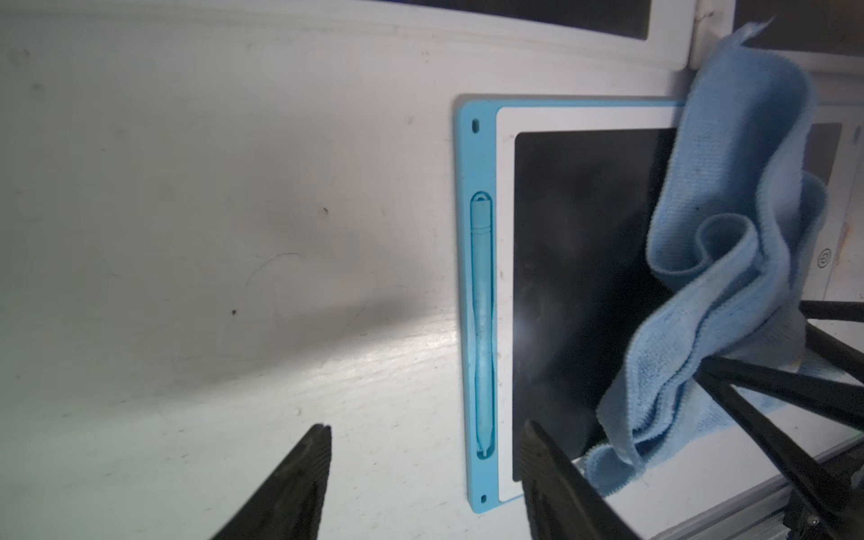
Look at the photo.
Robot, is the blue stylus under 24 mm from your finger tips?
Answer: no
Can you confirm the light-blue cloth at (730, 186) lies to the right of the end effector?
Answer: yes
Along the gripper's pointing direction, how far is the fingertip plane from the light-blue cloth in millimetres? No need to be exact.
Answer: 99 mm
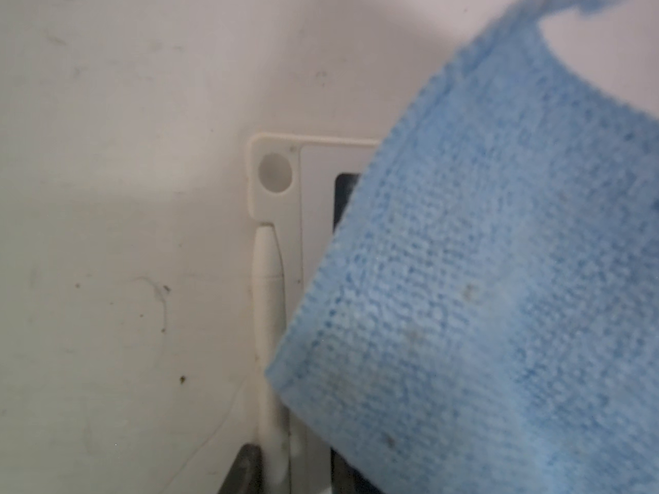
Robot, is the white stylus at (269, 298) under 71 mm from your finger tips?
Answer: yes
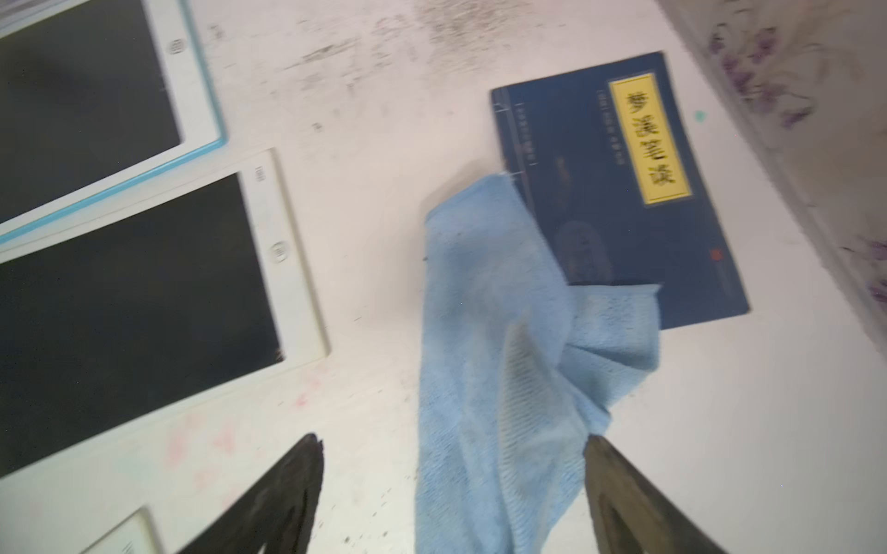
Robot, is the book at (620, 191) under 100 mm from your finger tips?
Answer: no
